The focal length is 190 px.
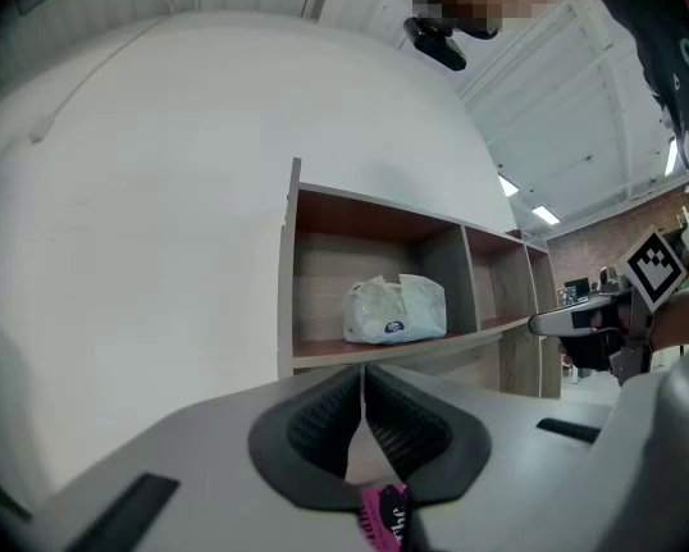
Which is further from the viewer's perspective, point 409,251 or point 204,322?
point 409,251

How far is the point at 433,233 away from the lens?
14.60 inches

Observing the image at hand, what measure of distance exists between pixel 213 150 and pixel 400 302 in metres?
0.483

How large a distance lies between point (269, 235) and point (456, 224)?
13.93 inches

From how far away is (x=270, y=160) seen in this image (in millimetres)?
373

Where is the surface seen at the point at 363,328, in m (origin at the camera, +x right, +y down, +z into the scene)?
(0.024, 0.069, 0.248)

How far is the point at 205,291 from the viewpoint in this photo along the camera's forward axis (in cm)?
29.2

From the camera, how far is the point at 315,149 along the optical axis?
0.416 m

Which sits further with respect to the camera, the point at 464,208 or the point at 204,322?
the point at 464,208

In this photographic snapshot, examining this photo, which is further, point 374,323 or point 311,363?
point 374,323

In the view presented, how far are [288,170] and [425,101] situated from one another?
0.851 metres

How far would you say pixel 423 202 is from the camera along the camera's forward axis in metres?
0.496

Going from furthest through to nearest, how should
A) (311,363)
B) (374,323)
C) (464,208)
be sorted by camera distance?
(464,208) > (374,323) > (311,363)

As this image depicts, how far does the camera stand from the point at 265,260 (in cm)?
33.4

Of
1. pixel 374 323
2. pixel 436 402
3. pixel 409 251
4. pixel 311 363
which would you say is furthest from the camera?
pixel 409 251

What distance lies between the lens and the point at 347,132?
0.462 meters

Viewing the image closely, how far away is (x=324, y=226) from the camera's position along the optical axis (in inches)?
13.48

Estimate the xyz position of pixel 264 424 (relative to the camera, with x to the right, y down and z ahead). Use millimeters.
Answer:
(-27, 48, 52)

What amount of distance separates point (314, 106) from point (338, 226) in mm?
414

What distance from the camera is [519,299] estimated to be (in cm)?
43.9

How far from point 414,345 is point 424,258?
250mm

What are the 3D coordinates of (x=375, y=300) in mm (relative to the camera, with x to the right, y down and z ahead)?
(43, 34, 263)

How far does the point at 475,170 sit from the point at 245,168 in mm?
879
